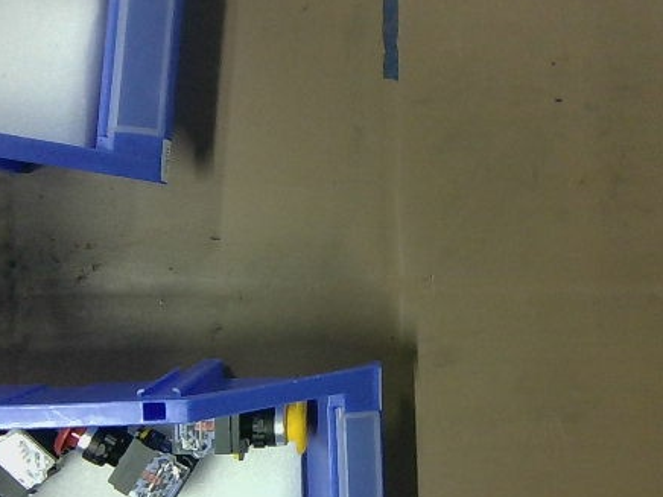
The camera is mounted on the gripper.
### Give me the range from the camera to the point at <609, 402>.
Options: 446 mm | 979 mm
446 mm

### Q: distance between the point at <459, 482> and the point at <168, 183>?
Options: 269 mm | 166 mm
269 mm

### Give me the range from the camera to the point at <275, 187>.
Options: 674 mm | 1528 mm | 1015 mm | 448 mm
448 mm

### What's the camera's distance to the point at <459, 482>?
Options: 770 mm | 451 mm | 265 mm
451 mm

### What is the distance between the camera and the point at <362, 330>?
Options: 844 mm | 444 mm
444 mm

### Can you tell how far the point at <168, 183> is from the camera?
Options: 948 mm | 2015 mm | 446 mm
446 mm

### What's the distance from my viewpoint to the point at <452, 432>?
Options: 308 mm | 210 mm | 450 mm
450 mm

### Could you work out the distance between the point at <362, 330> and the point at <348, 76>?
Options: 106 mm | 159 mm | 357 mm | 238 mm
159 mm

